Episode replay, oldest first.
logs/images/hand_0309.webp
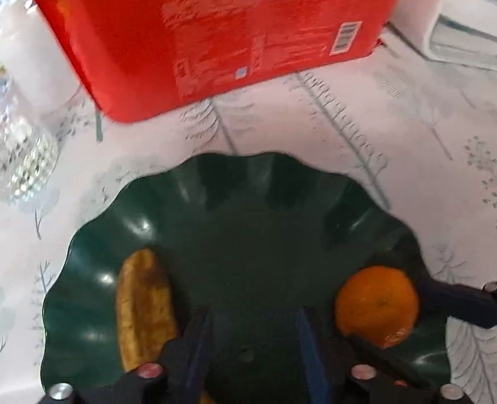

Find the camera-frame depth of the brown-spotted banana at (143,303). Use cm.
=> 13.8cm
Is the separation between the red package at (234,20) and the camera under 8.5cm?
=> no
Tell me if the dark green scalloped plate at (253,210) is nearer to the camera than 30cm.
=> yes
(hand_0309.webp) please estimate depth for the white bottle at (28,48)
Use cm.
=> 18.7cm
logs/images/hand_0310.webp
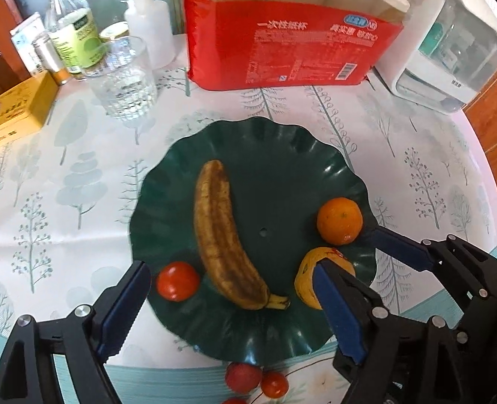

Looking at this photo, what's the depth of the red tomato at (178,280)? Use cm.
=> 17.2cm
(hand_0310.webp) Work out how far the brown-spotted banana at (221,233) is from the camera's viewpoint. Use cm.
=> 18.2cm
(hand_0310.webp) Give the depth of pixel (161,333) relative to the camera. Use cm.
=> 18.4cm
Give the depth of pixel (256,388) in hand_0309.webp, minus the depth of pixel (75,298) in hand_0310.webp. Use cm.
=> -3.5cm
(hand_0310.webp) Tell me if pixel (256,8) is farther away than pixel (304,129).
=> no
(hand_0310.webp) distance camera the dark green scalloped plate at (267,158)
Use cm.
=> 24.4cm
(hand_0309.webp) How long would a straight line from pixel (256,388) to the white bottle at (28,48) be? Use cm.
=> 31.6cm
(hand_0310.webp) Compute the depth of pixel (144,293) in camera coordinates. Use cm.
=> 10.0cm
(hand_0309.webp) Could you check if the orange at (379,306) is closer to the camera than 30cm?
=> yes
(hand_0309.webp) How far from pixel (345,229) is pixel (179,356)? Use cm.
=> 12.9cm
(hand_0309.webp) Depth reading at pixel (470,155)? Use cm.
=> 22.3cm
